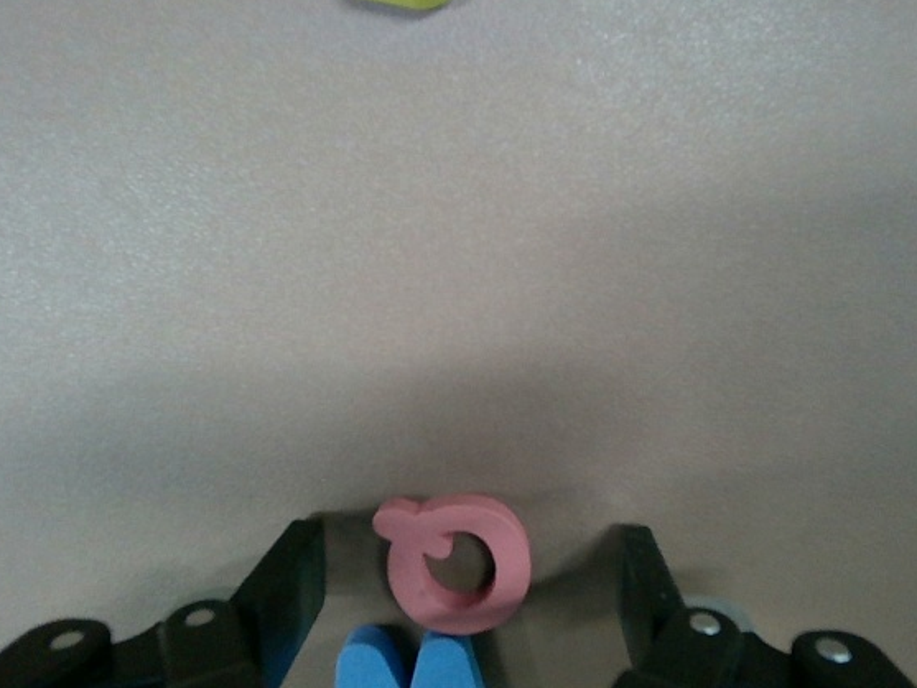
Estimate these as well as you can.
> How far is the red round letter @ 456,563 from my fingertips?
1.4 cm
